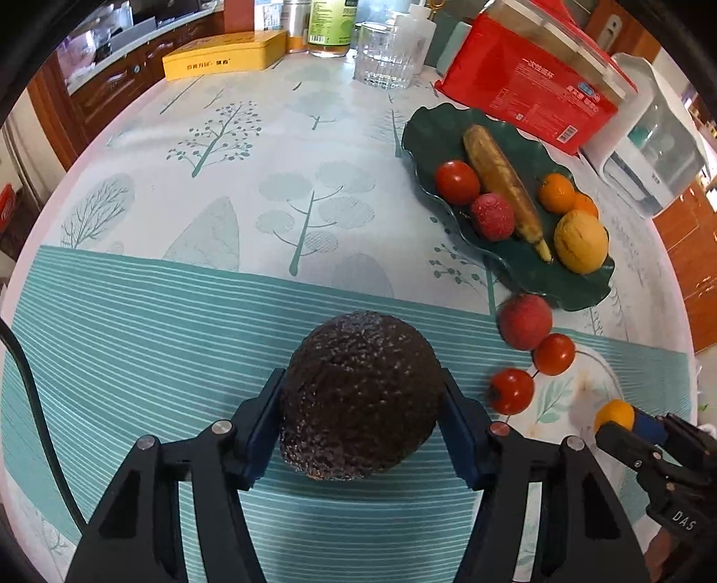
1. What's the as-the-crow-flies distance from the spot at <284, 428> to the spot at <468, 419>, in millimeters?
64 mm
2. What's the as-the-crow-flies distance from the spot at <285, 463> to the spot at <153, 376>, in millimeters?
85 mm
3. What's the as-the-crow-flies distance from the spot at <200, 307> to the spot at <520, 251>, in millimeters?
222 mm
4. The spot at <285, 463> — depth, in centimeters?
11.3 cm
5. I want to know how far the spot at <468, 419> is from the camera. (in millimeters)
79 mm
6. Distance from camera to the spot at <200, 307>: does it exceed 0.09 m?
yes
